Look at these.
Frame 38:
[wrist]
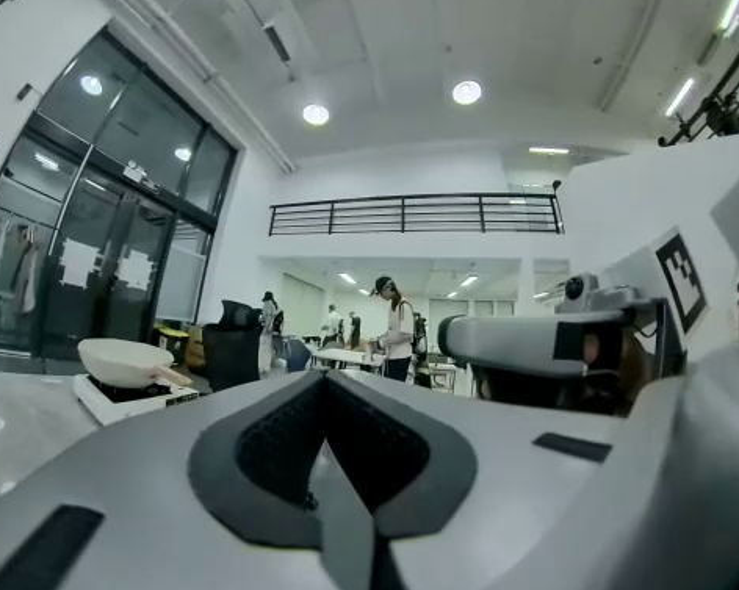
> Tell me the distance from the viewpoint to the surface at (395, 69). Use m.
about 3.67 meters
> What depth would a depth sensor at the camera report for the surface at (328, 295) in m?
about 8.29 meters
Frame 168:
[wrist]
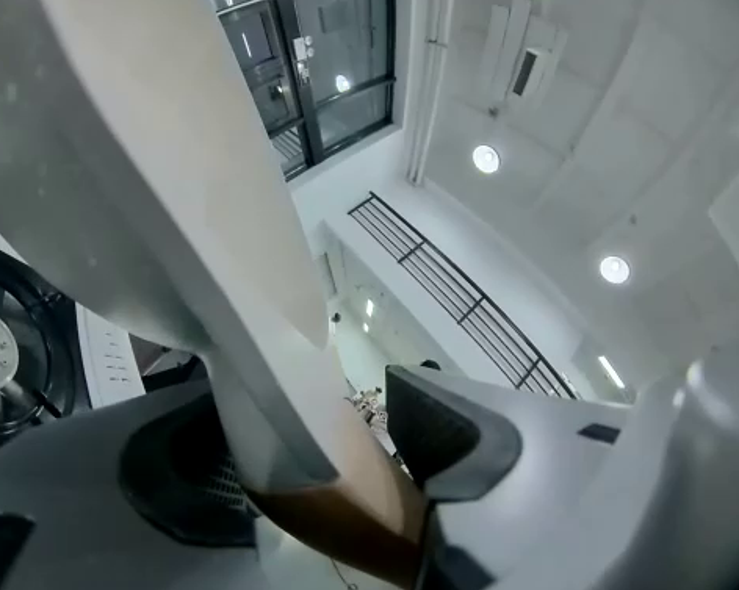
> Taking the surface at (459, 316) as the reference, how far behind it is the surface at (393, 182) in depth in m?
about 1.01 meters
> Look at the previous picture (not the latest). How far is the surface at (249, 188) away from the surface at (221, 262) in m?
about 1.79 meters
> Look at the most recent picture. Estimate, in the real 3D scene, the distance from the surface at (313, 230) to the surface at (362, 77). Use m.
about 3.02 meters
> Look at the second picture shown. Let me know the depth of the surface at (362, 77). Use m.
about 2.89 meters
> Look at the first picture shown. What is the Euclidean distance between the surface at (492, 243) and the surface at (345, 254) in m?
about 2.82 meters
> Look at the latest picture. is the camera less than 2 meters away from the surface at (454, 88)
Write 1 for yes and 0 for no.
0
